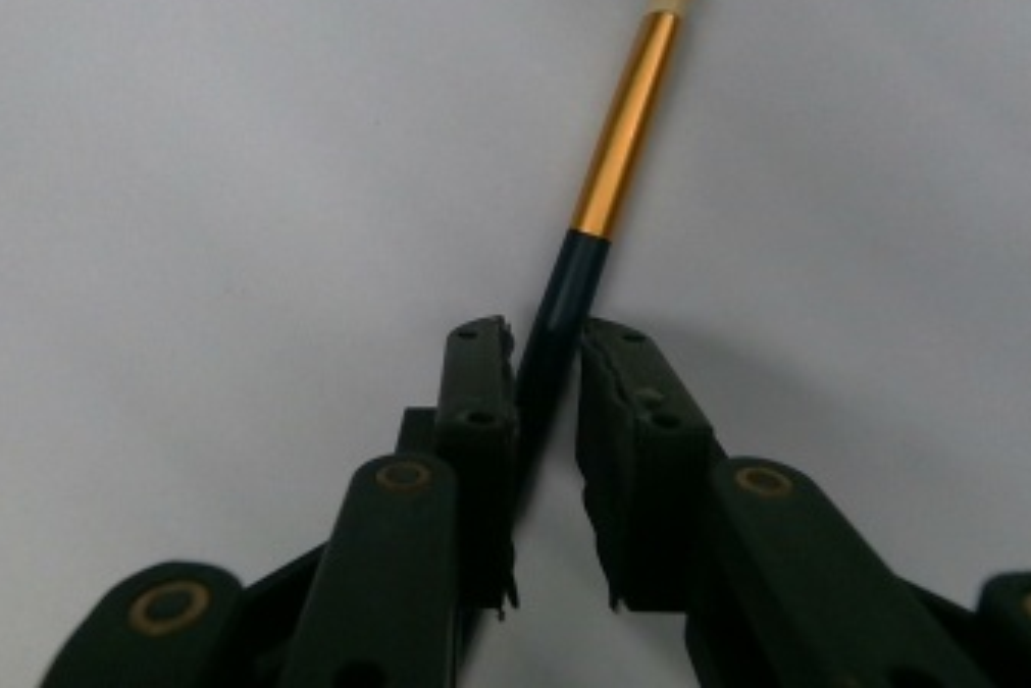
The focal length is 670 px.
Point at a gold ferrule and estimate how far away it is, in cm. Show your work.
Pixel: (619, 145)
Opposite edges: (589, 235), (663, 14)
Apparent size = √((663 - 589)² + (235 - 14)²) = 233 px
Physical size ≈ 3.6 cm
Depth = focal length × physical size / apparent size = 670 × 3.6 / 233 = 10.4 cm
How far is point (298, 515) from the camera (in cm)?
11.9
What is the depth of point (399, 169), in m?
0.111
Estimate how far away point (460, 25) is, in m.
0.108
